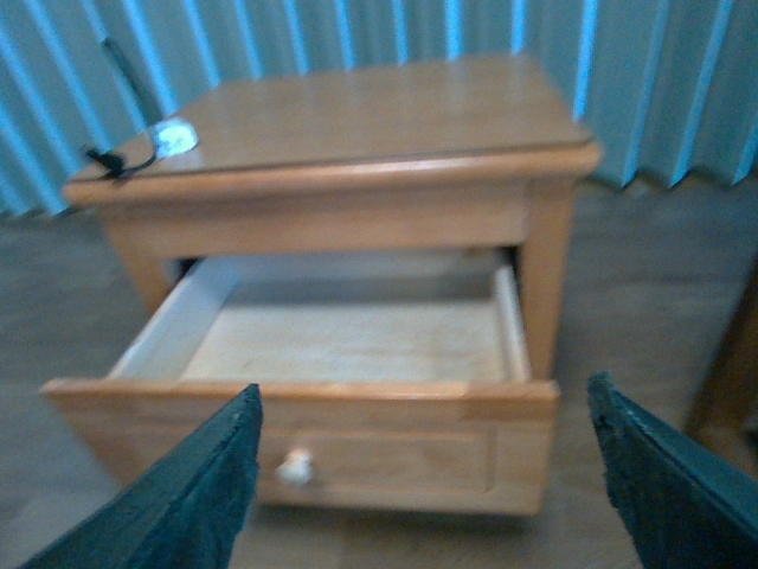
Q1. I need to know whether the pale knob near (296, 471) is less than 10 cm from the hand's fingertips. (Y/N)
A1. N

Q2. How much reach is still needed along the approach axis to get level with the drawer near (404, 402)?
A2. roughly 15.8 cm

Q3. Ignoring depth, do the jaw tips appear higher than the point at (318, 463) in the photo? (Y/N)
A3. Y

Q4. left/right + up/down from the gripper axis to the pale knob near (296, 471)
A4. left by 7.0 cm / down by 22.0 cm

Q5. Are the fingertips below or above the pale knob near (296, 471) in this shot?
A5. above

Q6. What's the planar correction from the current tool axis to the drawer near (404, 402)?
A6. right by 0.8 cm / down by 15.1 cm

